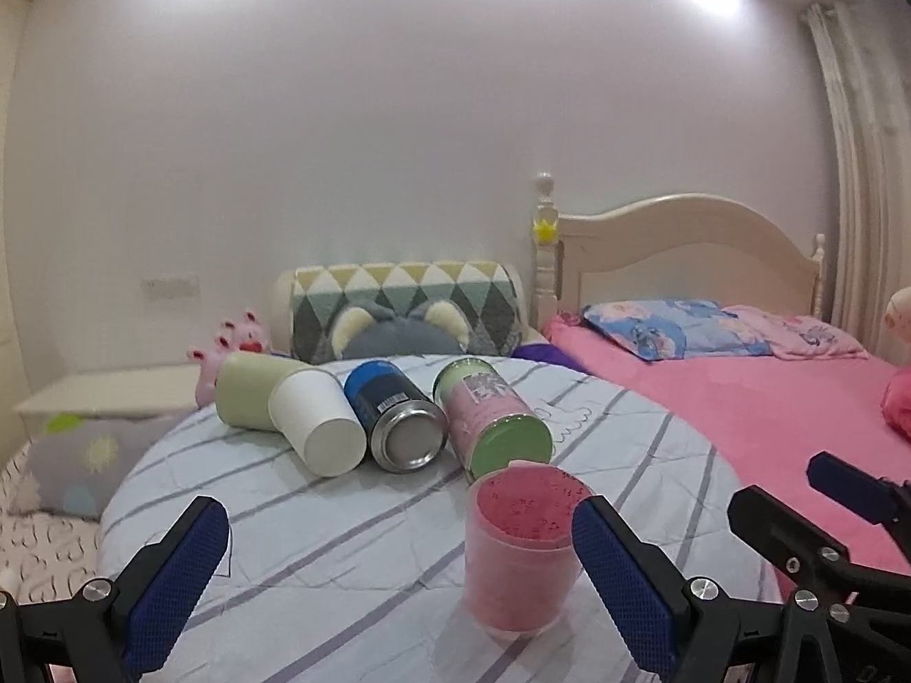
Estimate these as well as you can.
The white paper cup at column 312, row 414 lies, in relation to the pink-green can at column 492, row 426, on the left side of it in the image.
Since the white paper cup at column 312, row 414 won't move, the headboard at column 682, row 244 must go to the left in the image to meet it.
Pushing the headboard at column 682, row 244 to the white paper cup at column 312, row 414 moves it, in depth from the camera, closer
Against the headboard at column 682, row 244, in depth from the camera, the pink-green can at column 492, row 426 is closer.
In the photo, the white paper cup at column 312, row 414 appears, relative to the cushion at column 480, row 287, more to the left.
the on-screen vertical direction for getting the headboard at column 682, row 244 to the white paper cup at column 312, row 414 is down
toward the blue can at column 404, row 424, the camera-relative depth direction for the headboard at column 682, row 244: closer
